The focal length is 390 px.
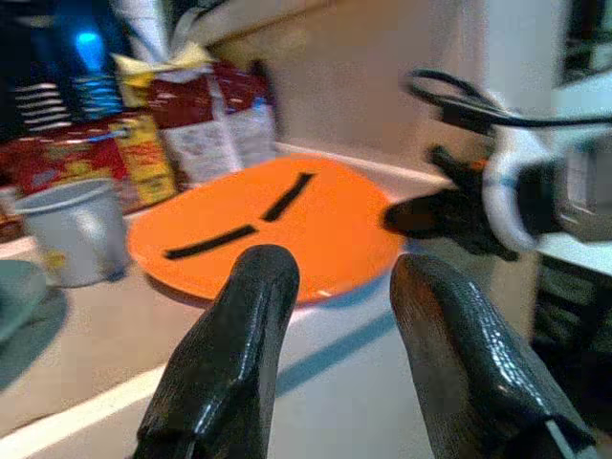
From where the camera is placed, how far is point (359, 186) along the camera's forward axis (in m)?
0.376

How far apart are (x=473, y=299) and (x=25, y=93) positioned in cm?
71.2

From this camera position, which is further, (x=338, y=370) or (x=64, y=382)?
(x=338, y=370)

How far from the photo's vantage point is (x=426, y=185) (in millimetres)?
353

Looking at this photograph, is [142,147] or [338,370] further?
[142,147]

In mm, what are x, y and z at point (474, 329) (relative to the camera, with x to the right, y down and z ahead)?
(27, 16, 64)

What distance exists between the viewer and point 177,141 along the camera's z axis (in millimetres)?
525

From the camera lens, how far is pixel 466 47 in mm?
281

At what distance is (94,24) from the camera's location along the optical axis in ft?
1.967

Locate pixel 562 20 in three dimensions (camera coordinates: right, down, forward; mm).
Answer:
(194, -161, 296)

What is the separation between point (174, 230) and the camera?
35.3 cm

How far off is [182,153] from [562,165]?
17.92 inches

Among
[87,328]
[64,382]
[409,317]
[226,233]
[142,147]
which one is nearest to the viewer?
[409,317]

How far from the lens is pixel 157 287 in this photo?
0.331 m

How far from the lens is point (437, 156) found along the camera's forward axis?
0.259 metres

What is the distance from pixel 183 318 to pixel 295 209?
0.477ft

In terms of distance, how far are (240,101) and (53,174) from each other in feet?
0.838

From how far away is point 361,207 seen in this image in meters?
0.348

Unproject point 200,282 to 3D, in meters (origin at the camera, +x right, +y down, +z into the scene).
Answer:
(-0.082, 0.039, 0.290)

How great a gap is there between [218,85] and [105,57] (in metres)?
0.238

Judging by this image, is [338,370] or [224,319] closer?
[224,319]

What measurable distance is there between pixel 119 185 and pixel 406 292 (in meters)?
0.508

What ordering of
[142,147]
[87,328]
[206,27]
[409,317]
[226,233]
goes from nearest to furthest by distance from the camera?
[409,317]
[87,328]
[226,233]
[142,147]
[206,27]
